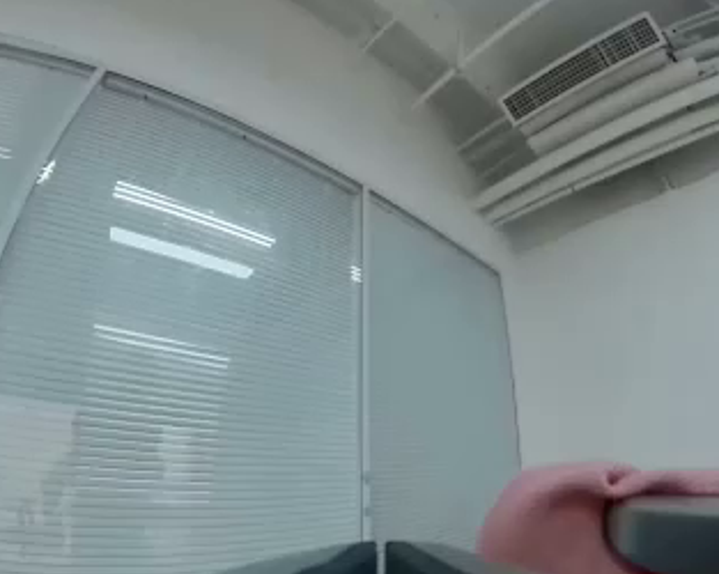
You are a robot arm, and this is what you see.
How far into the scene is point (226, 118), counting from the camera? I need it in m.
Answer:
1.198 metres.
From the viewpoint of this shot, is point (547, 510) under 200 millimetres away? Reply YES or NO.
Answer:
YES.
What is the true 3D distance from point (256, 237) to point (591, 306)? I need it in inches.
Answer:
65.1 inches.
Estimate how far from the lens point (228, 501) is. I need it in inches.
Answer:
28.4 inches.
